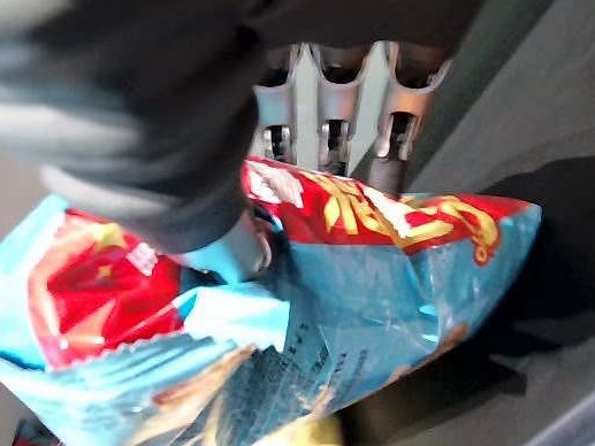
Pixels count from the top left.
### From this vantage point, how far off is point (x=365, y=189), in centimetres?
13.5cm

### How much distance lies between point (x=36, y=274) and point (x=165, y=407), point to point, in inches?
1.6in

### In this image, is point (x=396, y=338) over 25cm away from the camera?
no

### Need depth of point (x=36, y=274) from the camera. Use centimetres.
7.4cm

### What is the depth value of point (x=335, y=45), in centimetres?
7.4cm

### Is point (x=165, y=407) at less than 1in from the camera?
no

